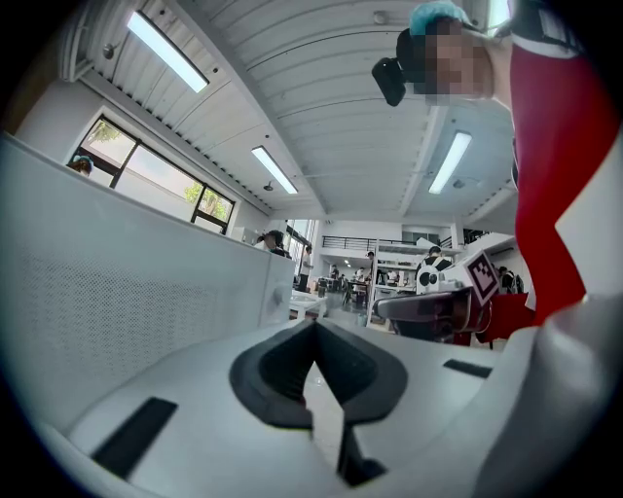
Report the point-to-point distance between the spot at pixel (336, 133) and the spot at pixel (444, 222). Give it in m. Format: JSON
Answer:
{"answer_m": 3.39}
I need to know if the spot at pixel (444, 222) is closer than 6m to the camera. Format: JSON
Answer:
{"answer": true}
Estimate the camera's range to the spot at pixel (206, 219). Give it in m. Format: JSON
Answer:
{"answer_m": 2.95}
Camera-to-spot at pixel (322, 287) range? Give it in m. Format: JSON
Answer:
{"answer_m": 1.85}
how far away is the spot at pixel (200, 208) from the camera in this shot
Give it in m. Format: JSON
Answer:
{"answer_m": 2.74}
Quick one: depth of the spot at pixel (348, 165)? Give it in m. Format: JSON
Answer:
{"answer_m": 2.32}
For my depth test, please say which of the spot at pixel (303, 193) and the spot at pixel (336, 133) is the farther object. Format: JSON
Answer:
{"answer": "spot at pixel (303, 193)"}
